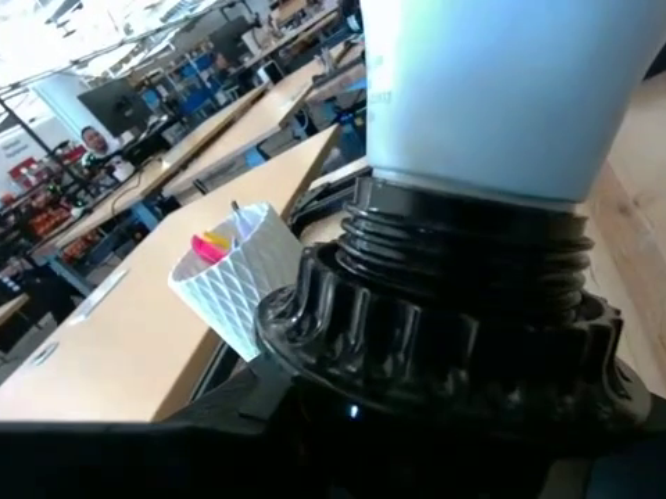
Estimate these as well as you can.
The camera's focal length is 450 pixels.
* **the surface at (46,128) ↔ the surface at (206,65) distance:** 5 ft
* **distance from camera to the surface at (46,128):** 14 ft
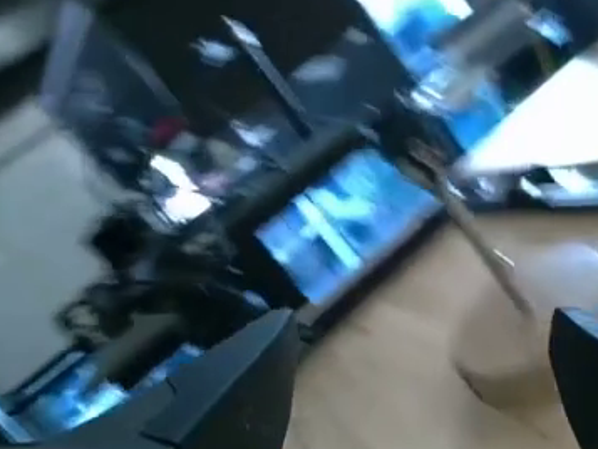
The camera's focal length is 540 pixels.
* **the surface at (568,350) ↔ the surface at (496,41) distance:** 8 ft
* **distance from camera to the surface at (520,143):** 3 ft
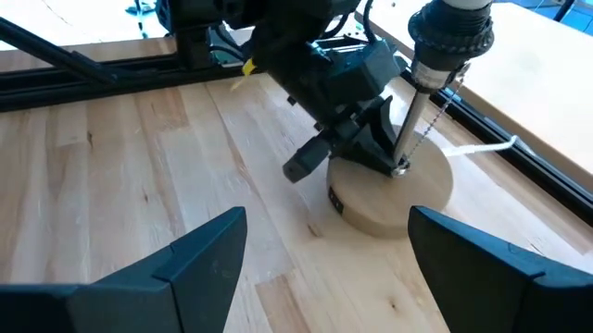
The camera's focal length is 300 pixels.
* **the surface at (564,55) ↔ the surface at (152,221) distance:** 3 ft
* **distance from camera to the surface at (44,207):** 1 ft
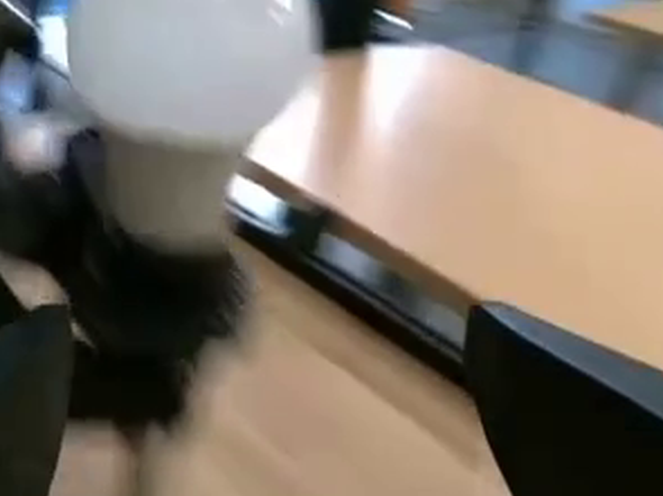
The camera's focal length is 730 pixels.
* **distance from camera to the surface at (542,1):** 12 ft
